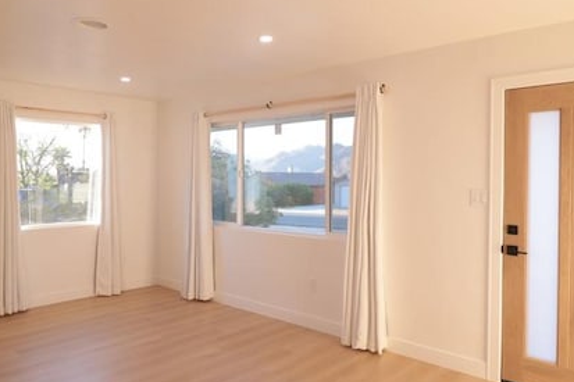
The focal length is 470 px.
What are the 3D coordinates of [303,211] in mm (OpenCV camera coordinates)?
(168, 216, 4845)

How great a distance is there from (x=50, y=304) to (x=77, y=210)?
45.4 inches

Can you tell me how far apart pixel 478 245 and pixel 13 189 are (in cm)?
453

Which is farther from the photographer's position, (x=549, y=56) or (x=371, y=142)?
(x=371, y=142)

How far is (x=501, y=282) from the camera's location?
3.44 metres

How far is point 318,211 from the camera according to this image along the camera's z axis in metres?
4.69

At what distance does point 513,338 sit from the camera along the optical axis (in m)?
3.39

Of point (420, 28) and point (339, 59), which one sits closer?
point (420, 28)

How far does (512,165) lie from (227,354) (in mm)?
2643

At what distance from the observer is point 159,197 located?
20.8 feet

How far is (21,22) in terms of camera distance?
3.10 meters

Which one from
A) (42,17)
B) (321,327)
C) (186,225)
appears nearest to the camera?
(42,17)

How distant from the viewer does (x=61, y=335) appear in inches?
169

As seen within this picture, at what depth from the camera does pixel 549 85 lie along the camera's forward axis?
322 cm

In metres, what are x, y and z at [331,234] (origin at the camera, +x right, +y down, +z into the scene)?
(0.43, 0.42, 4.54)

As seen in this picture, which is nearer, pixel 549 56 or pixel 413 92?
pixel 549 56

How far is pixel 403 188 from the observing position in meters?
3.95

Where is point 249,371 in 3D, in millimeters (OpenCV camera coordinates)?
(-287, 1372, 3535)

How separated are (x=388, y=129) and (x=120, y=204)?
11.8 ft

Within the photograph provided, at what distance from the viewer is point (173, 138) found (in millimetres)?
6115

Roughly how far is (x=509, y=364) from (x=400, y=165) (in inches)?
66.4

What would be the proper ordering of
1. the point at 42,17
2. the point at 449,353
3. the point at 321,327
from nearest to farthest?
the point at 42,17, the point at 449,353, the point at 321,327

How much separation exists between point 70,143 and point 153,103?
1.23 metres
